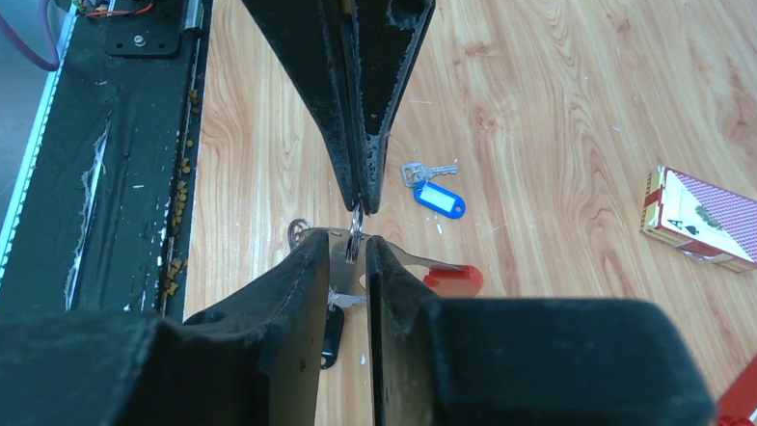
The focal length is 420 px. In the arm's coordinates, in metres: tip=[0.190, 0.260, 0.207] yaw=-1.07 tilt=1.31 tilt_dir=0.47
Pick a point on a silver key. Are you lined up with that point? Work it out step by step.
Silver key: pixel (417, 173)
Spot straight below the gripper: (331, 317)
Error right in the image: about 0.073 m
Error up in the image: about 0.128 m
Image right, in the arm's axes = (cos(yaw), sin(yaw)) = (cos(-1.07), sin(-1.07)) = (0.480, -0.877)
Image up, in the arm's axes = (-sin(yaw), cos(yaw)) = (0.877, 0.480)
Move = error right * image right + error up * image up = 0.073 * (0.480, -0.877) + 0.128 * (0.877, 0.480) = (0.147, -0.003) m
Target = tip + move = (0.190, 0.260) + (0.147, -0.003) = (0.337, 0.257) m
Distance to move = sqrt(0.147^2 + (-0.003)^2) = 0.147 m
Lined up (within 0.02 m)? 0.147 >= 0.02, so no
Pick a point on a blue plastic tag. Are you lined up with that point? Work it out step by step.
Blue plastic tag: pixel (431, 195)
Spot straight below the gripper: (331, 317)
Error right in the image: about 0.085 m
Error up in the image: about 0.105 m
Image right, in the arm's axes = (cos(yaw), sin(yaw)) = (cos(-1.07), sin(-1.07)) = (0.480, -0.877)
Image up, in the arm's axes = (-sin(yaw), cos(yaw)) = (0.877, 0.480)
Move = error right * image right + error up * image up = 0.085 * (0.480, -0.877) + 0.105 * (0.877, 0.480) = (0.133, -0.024) m
Target = tip + move = (0.190, 0.260) + (0.133, -0.024) = (0.323, 0.236) m
Distance to move = sqrt(0.133^2 + (-0.024)^2) = 0.135 m
Lined up (within 0.02 m)? 0.135 >= 0.02, so no
